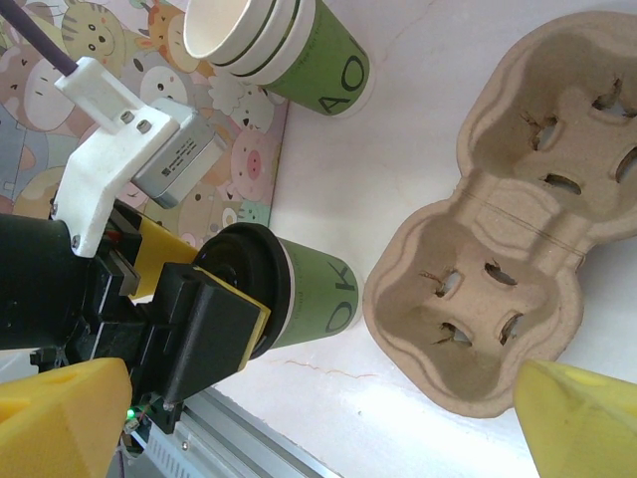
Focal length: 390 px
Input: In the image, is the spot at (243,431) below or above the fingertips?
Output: below
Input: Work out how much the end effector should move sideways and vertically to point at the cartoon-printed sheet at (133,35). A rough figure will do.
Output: left 14cm; up 8cm
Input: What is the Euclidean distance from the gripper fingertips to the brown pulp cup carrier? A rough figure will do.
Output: 18cm
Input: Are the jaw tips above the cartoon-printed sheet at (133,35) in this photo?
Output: no
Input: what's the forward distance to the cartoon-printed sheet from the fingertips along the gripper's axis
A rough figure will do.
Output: 25cm
